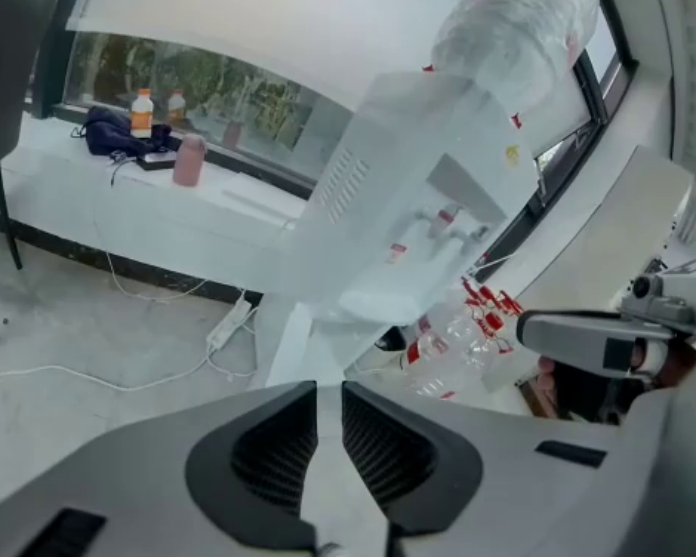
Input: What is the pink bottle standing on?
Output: The white ledge by the window.
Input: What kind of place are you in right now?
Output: I'm indoors, in a room with windows and a pale grey floor.
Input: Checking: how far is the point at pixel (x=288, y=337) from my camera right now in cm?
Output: 35cm
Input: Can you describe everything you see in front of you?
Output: A white water dispenser with a large clear bottle on top stands near the windows, tilted in my view. To the left, a ledge holds a few personal items, and a white power strip with cables lies below it. To the right are clear plastic containers with red caps, and another gripper-like device is near the right edge.
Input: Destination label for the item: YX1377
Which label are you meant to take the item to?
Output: The item should go to the label YX1377.
